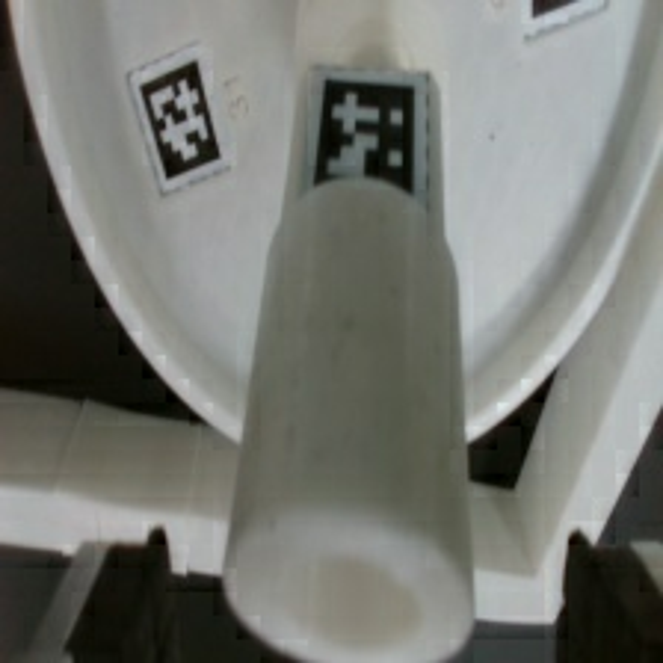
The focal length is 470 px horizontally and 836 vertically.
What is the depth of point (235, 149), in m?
0.154
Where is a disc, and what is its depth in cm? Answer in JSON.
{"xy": [179, 208], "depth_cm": 16.1}
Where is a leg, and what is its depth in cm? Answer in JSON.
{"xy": [356, 386], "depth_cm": 7.0}
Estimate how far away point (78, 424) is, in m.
0.191
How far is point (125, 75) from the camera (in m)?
0.145
